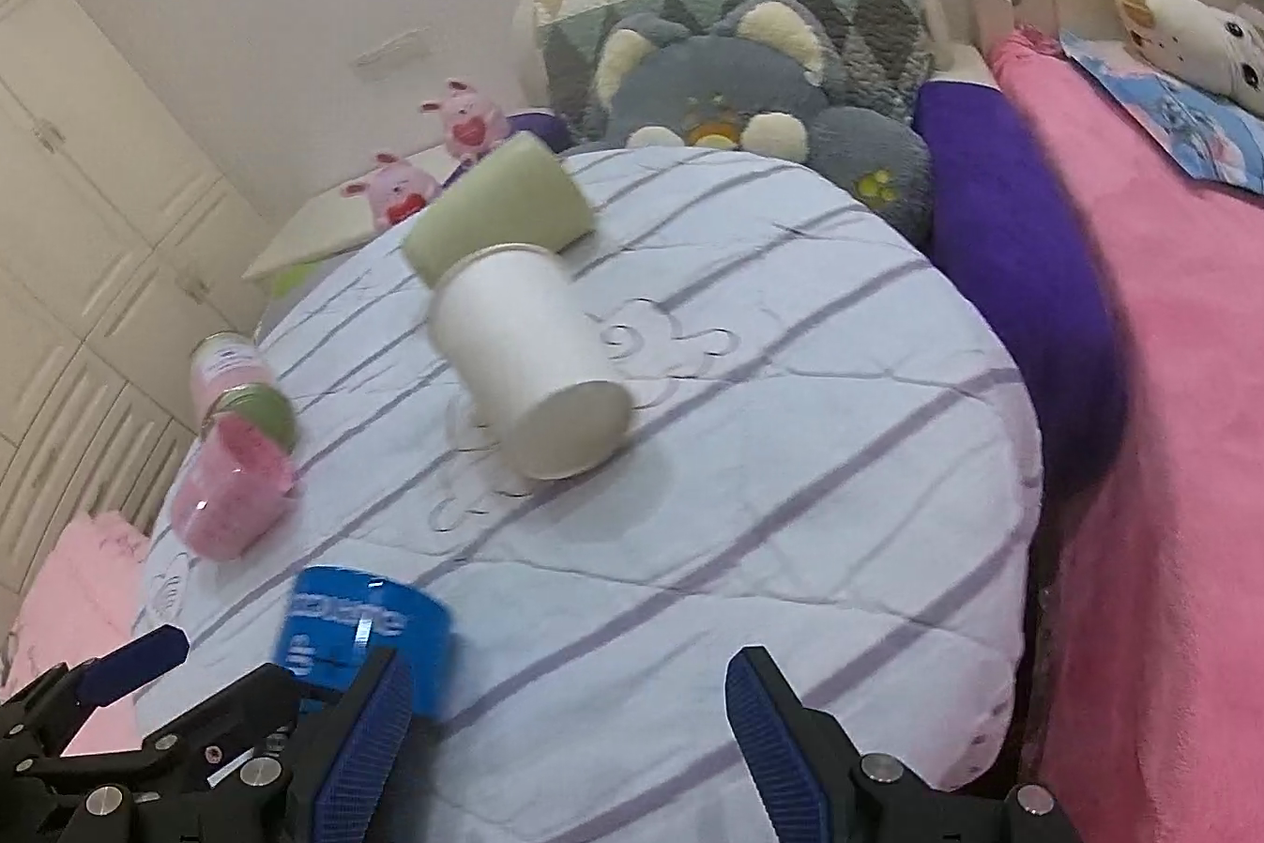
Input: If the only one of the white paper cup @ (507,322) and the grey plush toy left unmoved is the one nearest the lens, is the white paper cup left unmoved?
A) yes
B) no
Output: A
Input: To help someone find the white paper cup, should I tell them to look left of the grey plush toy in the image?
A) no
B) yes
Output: B
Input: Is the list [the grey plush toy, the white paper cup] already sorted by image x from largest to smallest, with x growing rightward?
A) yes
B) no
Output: A
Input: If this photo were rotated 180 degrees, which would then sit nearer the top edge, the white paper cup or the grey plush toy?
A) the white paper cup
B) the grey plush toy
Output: A
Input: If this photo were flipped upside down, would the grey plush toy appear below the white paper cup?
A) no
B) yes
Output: B
